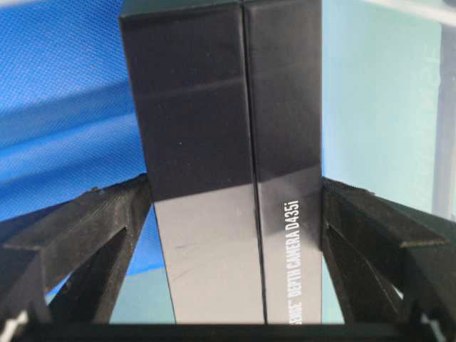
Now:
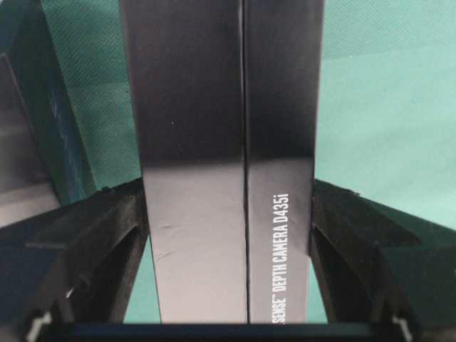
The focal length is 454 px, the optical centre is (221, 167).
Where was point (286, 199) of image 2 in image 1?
moved
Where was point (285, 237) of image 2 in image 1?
moved
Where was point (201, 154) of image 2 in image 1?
moved
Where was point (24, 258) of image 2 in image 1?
on the gripper
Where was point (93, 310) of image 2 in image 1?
on the gripper
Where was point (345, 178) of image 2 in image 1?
out of view
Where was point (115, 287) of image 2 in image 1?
on the gripper
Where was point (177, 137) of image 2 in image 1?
moved
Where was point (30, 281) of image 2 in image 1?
on the gripper
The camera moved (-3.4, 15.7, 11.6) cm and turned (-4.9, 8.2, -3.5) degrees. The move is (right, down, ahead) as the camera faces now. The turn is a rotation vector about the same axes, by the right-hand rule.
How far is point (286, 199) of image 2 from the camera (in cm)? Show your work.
Match in image 1: it moved, so can't triangulate
Depth ~ 13.9 cm
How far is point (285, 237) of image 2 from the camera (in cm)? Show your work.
Match in image 1: it moved, so can't triangulate
Depth ~ 14.4 cm
